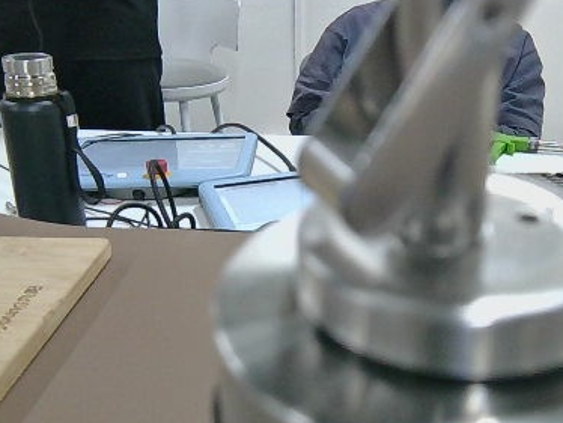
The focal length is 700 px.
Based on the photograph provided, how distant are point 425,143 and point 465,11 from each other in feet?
0.09

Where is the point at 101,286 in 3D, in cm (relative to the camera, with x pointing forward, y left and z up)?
(53.1, 13.3, -5.6)

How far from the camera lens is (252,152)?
3.558ft

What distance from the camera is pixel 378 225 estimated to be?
0.15 meters

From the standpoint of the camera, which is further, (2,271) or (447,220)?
(2,271)

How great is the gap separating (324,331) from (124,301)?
37.1cm

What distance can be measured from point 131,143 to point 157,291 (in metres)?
0.67

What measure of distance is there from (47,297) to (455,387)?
38.7cm

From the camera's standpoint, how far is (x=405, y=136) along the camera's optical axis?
138mm

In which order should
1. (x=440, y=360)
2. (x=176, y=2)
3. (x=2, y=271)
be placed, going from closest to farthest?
1. (x=440, y=360)
2. (x=2, y=271)
3. (x=176, y=2)

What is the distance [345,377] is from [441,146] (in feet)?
0.18

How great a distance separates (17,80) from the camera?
0.75m

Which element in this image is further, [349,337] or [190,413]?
[190,413]

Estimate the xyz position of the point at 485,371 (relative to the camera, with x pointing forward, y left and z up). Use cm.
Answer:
(14.1, -4.2, -3.3)

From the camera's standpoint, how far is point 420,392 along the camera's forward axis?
0.485 feet

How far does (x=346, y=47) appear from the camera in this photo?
1483mm

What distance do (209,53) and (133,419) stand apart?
1903mm

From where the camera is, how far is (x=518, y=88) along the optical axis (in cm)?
140.9

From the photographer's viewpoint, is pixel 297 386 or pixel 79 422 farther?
pixel 79 422

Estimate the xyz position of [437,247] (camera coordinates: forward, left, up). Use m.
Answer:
(0.153, -0.035, -0.008)

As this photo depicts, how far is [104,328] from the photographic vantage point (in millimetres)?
475

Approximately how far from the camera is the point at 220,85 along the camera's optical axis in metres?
2.05

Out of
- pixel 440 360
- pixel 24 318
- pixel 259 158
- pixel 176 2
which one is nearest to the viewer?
pixel 440 360
